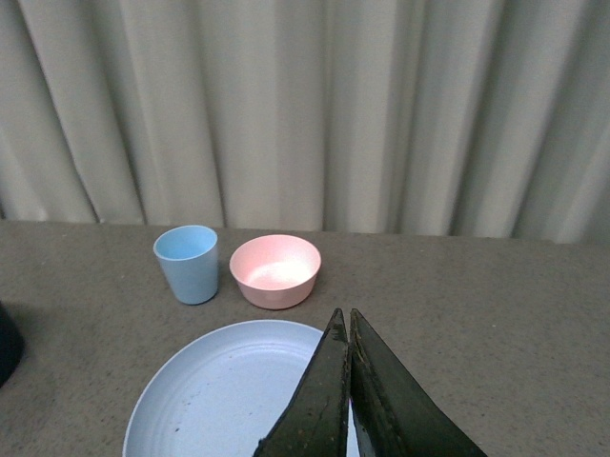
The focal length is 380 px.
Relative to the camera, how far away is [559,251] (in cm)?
59.0

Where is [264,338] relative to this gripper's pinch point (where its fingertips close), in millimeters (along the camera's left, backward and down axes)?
(54, -322, 95)

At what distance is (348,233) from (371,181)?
9.8 centimetres

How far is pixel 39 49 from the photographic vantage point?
0.494 m

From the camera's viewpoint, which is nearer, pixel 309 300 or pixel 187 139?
pixel 309 300

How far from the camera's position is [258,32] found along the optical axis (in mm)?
482

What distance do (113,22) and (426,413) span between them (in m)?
0.621

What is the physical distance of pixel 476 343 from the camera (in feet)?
1.433

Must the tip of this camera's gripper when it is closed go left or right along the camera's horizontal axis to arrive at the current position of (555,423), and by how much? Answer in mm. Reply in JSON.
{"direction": "right", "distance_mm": 228}

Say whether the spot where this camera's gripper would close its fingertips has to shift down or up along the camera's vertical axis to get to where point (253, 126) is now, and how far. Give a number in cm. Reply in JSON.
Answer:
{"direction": "up", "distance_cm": 18.0}

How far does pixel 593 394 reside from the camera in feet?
1.247

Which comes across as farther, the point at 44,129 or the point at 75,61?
the point at 44,129

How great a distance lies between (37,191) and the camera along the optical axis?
2.104ft

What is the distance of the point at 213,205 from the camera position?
63.5 cm

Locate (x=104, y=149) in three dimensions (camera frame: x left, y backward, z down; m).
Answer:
(0.311, -0.583, -0.130)

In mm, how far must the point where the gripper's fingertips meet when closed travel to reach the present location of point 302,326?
325

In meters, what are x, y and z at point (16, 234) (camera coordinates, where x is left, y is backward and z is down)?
(0.493, -0.641, 0.003)

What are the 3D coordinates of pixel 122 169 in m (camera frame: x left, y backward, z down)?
(0.298, -0.614, -0.103)

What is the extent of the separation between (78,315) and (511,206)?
653 millimetres

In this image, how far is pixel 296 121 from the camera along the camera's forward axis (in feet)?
1.795

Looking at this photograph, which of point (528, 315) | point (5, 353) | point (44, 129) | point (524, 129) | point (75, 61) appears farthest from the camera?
point (44, 129)

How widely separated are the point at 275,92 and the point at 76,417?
17.33 inches

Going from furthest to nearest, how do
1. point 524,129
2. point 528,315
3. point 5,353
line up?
point 524,129 > point 528,315 > point 5,353

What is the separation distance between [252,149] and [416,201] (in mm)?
286

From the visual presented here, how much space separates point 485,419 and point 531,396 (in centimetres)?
6.1

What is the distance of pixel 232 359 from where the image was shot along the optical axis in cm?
40.4

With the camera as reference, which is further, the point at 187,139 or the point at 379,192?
the point at 379,192
